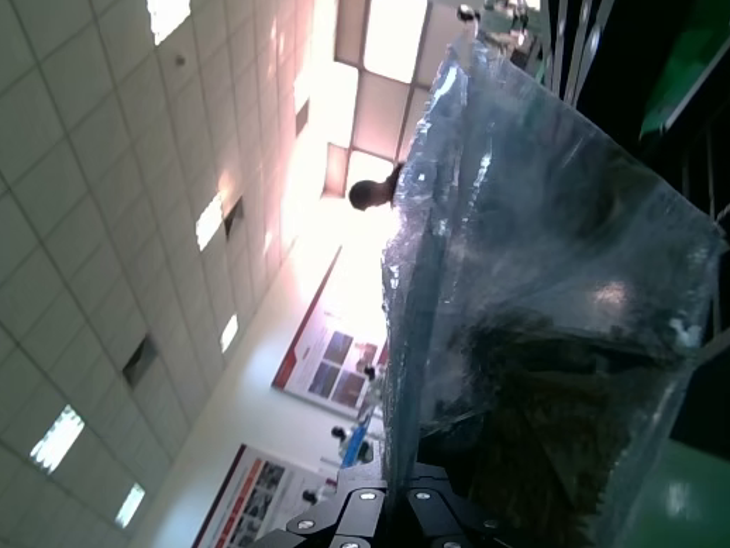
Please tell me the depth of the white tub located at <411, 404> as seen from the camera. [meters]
This photo doesn't show any white tub.

What distance is the spot at <150, 537> from the camera at, in meters?
around 6.04 m

Which is the more faraway one, the bag located at <540, 274> or the spot at <23, 62>?
the spot at <23, 62>

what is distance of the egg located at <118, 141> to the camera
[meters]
This photo doesn't show any egg.

